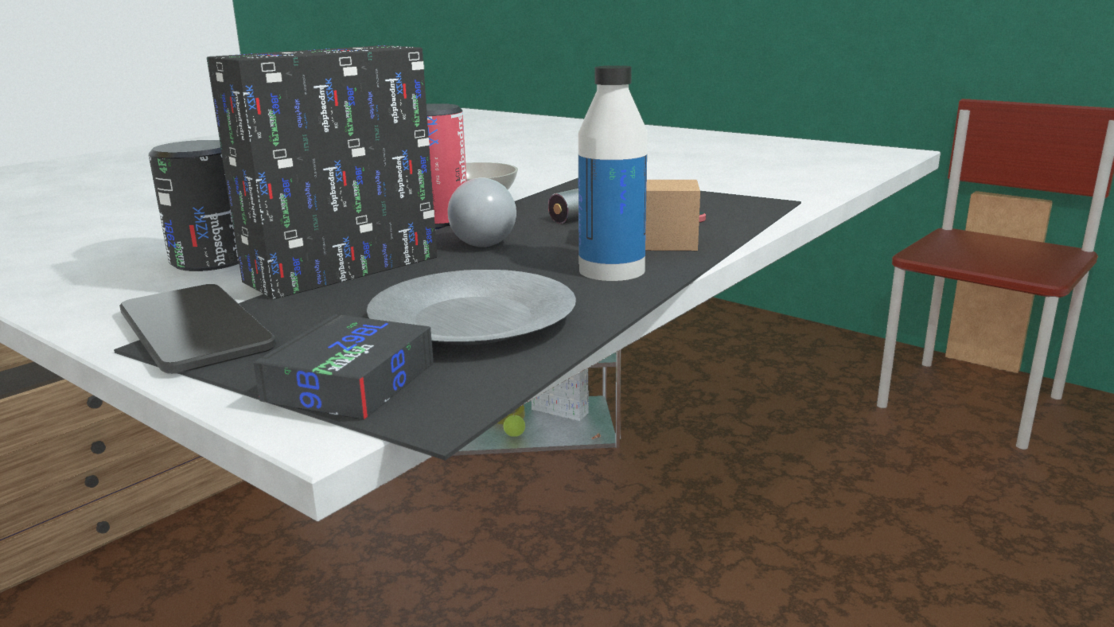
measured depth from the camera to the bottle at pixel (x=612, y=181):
70 centimetres
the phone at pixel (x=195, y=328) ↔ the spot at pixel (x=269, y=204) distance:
12 centimetres
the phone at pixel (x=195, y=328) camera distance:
62 centimetres
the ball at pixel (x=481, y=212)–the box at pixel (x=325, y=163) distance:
16 centimetres
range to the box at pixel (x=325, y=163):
70 centimetres
